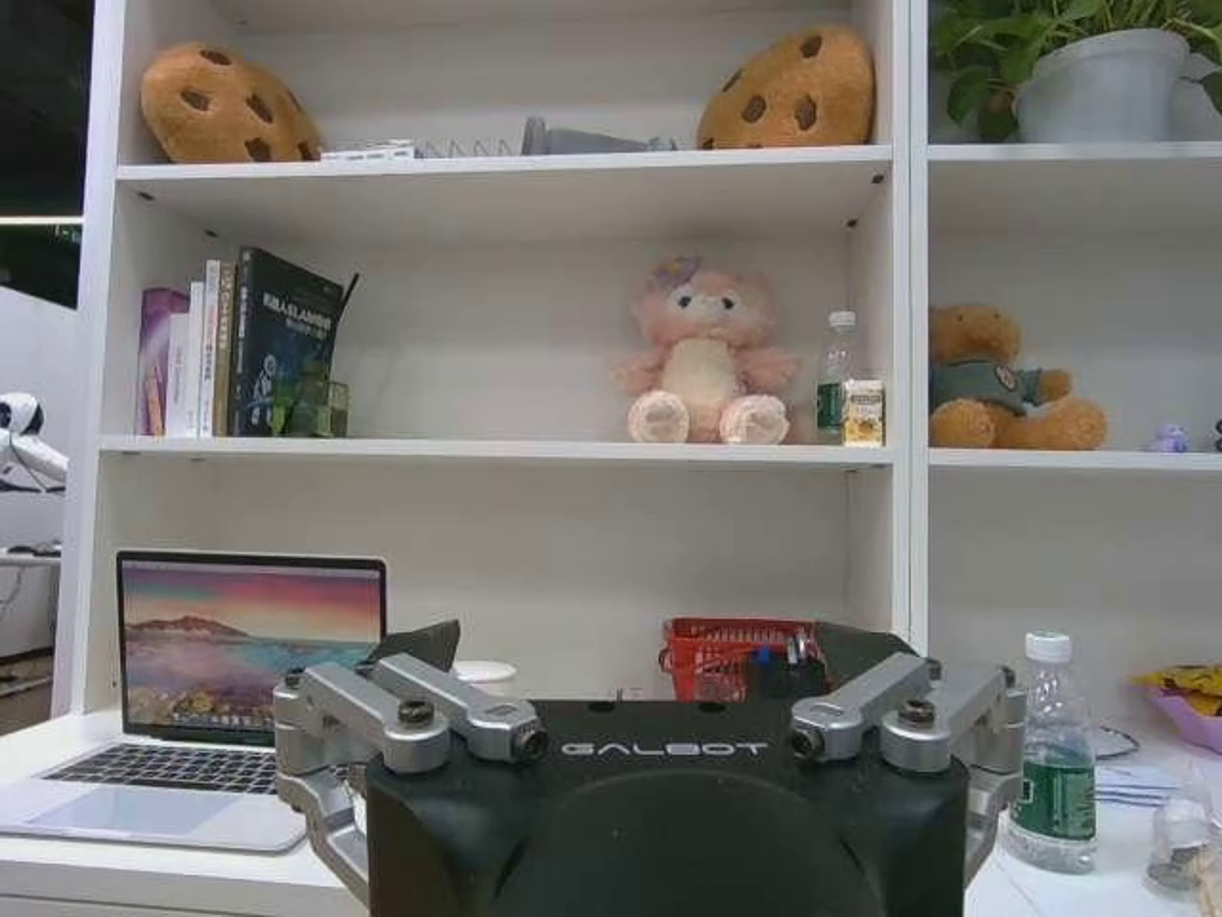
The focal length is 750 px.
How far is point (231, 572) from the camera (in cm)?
77.0
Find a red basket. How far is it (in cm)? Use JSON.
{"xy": [736, 656], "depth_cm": 88.2}
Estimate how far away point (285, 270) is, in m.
1.03
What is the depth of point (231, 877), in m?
0.53
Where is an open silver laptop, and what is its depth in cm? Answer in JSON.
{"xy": [220, 709], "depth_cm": 78.4}
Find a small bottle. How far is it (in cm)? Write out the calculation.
Position in the image: (1045, 767)
Edge pixels: (1049, 869), (1069, 637)
Size in the image = sqrt((1069 - 1049)^2 + (869 - 637)^2) = 233 px
Actual size: about 18.2 cm
Distance from the camera = focal length * actual size / size in the image = 750 * 18.2 / 233 = 58.6 cm
